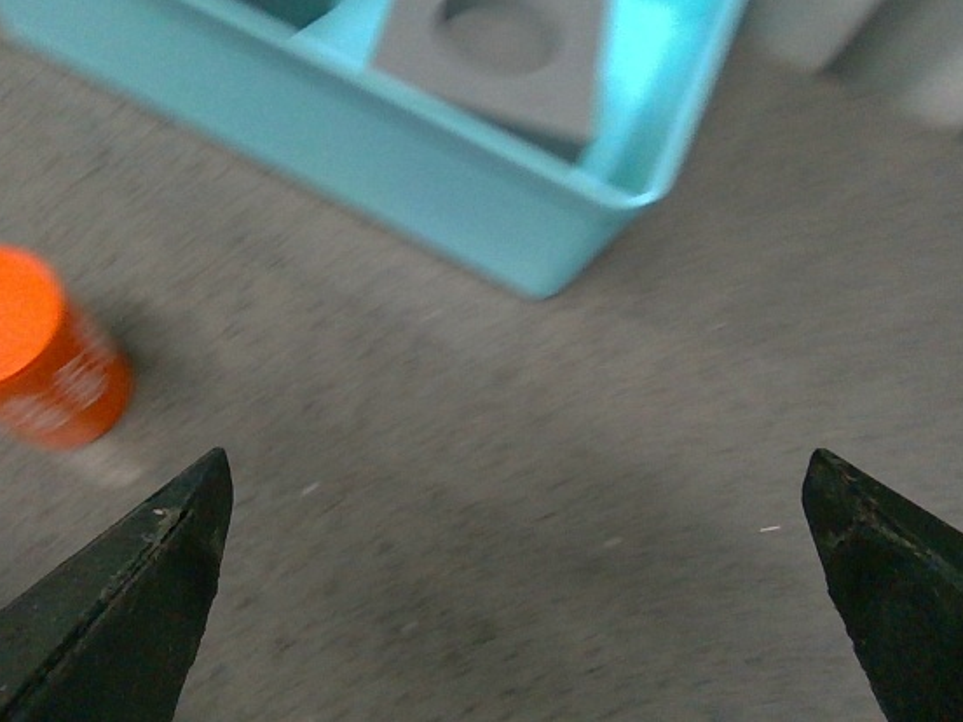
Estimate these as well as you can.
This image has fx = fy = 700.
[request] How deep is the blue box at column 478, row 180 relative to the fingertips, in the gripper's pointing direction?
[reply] Roughly 15.1 centimeters
